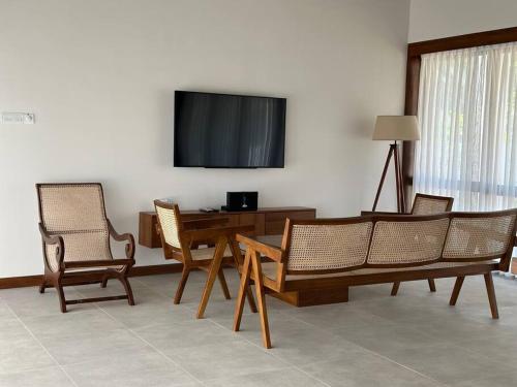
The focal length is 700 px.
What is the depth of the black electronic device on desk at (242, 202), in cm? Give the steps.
Edges: (221, 207), (257, 207)
Physical size ≈ 36.6 cm
Size in the image = 257 - 221 = 36 px
Distance from the camera = focal length × physical size / size in the image = 700 × 36.6 / 36 = 711.7 cm
